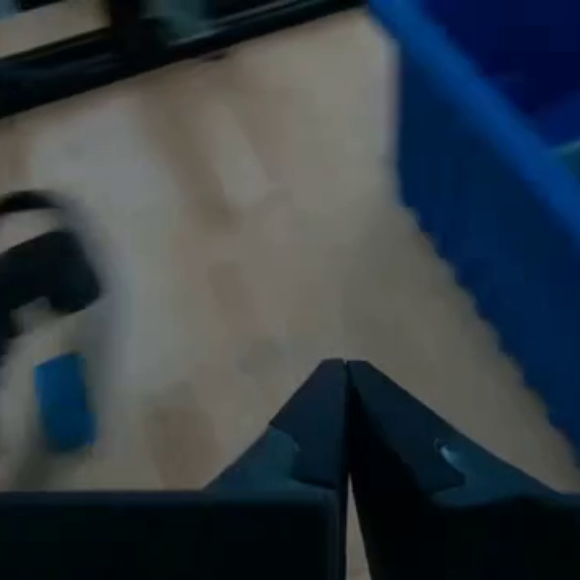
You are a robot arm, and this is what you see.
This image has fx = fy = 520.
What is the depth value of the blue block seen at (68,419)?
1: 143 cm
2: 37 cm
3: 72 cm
2
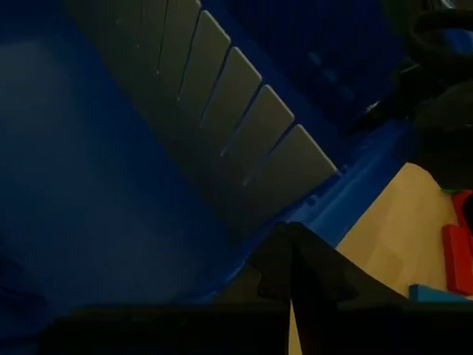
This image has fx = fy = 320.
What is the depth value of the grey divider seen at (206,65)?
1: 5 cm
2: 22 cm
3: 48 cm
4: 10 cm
2
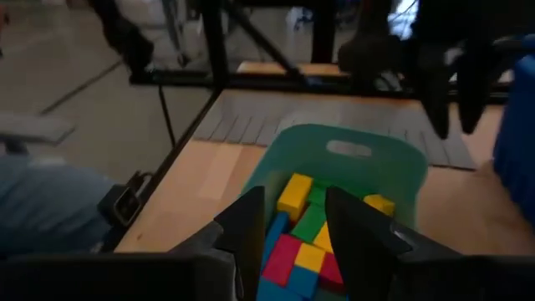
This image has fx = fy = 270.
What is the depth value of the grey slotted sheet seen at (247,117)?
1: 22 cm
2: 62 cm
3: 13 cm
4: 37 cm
2
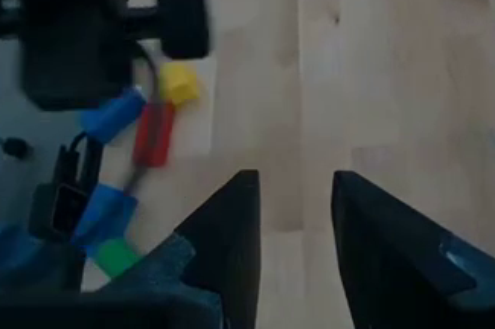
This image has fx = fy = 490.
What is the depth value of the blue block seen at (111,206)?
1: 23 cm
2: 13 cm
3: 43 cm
3
